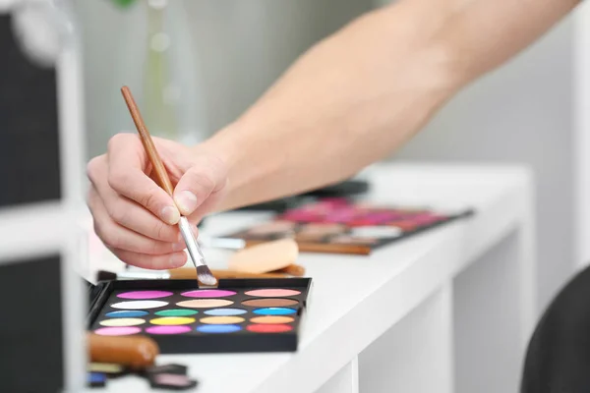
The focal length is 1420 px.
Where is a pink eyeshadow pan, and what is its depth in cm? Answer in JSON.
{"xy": [145, 295], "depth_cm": 104.4}
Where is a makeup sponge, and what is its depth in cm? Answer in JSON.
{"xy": [265, 256], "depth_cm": 113.0}
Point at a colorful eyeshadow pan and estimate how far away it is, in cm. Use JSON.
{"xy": [205, 303], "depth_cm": 100.7}
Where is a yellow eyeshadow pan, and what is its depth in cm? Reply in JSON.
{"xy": [221, 320], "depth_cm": 95.6}
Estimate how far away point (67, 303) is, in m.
0.787
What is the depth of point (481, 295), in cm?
168.6
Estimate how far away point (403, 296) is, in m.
1.167
